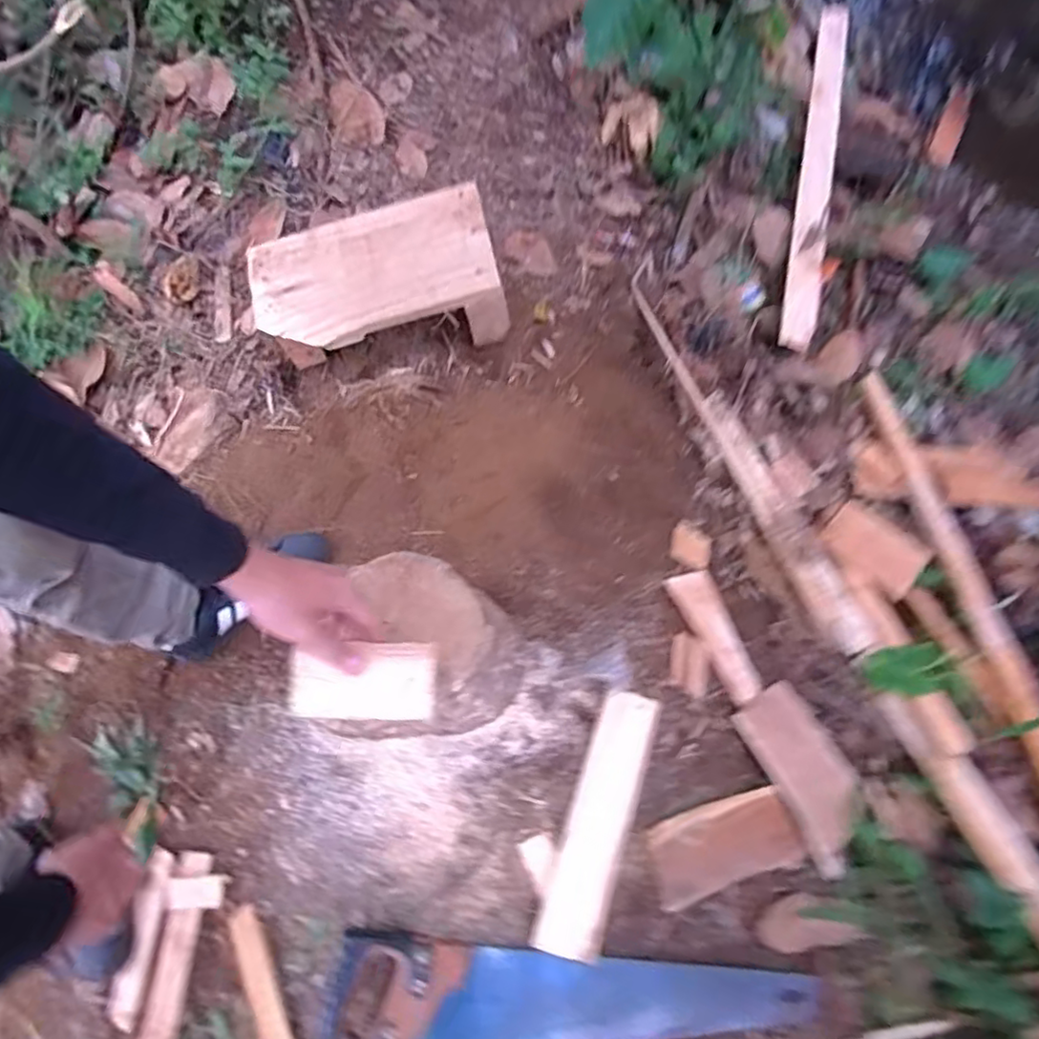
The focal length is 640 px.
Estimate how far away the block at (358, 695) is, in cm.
56.0
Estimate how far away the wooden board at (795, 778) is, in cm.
81.0
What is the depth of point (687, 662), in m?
0.822
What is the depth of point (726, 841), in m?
0.731
